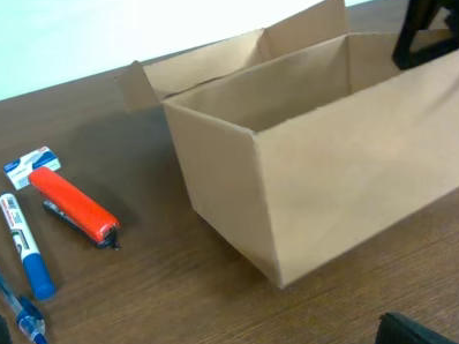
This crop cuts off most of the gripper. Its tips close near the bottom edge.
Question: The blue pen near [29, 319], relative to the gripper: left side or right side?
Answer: Looks like left.

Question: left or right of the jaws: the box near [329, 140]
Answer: Right for the box near [329, 140].

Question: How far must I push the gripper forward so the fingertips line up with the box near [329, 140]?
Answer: About 13.1cm, forward only.

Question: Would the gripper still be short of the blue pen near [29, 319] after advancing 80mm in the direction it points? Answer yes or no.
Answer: Yes.

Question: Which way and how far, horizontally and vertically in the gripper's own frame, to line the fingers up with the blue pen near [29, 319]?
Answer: Move 11.8cm to the left and 11.8cm down.

